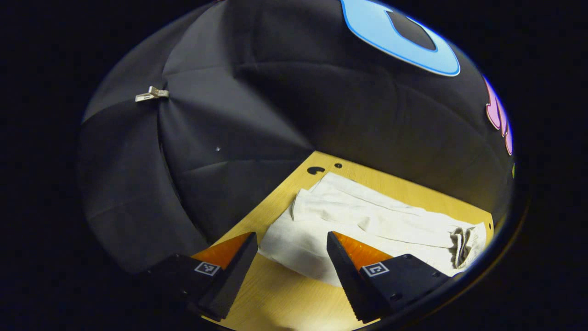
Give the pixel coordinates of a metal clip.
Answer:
(152,94)

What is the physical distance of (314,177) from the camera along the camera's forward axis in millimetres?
348

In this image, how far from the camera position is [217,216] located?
0.502 meters

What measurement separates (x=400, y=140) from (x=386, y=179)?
0.134 m

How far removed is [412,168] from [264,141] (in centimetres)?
46.2

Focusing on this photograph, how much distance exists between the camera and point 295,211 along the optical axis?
0.730 feet

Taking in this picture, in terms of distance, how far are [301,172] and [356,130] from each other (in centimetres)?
18.9

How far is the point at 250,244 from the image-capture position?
117mm

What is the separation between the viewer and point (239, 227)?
200 mm

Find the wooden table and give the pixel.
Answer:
(285,294)

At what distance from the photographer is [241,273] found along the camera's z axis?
0.080 metres

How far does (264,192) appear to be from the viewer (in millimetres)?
529

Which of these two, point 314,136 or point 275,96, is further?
point 314,136

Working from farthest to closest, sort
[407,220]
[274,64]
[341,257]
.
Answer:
[274,64] → [407,220] → [341,257]

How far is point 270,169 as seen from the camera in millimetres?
498

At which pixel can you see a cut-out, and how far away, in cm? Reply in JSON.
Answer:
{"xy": [315, 169], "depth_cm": 37.7}

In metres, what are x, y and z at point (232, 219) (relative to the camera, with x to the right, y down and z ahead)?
(-0.251, 0.242, 0.536)

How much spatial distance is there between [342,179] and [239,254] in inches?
11.58

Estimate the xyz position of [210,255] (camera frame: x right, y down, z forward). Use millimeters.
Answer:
(-66, 78, 83)

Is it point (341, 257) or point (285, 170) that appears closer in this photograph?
point (341, 257)
